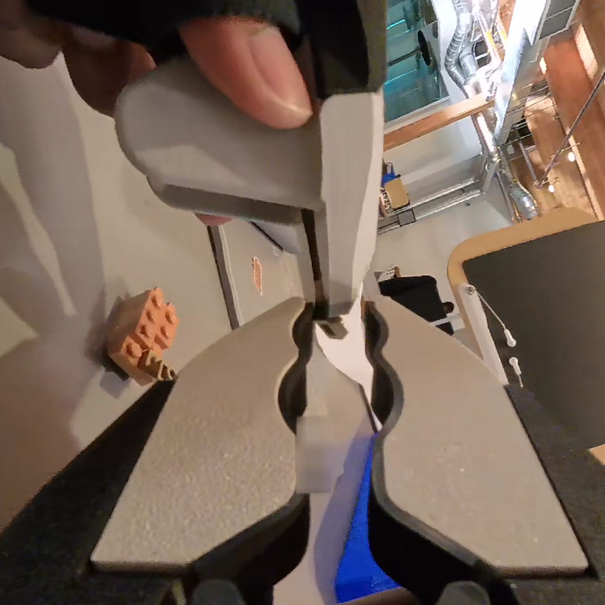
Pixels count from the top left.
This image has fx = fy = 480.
Checking the spot at <166, 462> against the spot at <14, 505>, the farther from the camera turns out to be the spot at <14, 505>.
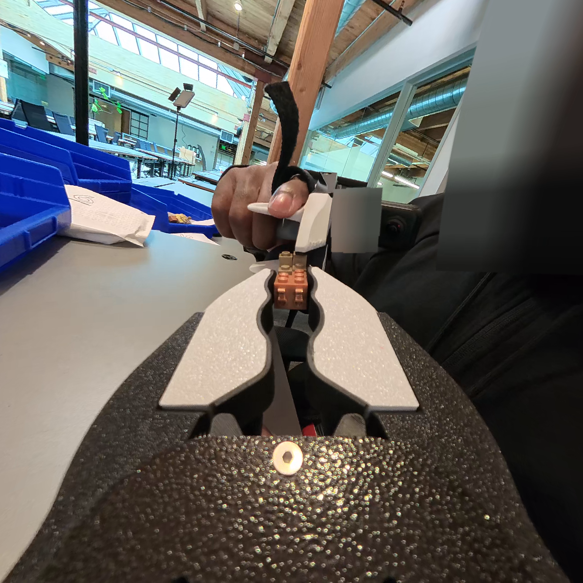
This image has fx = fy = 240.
Checking the spot at <18, 540> against the spot at <345, 136>, the farther from the camera turns out to be the spot at <345, 136>.
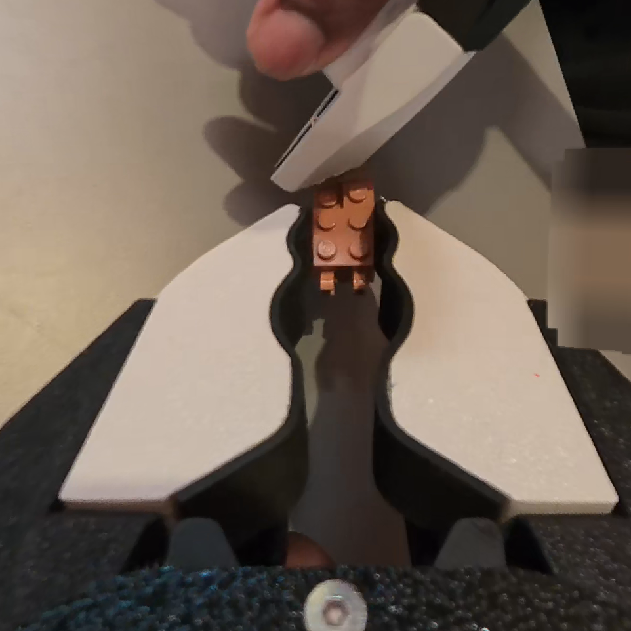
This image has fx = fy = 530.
Checking the spot at <511, 95> against the spot at <36, 603>, the farther from the camera turns out to be the spot at <511, 95>.
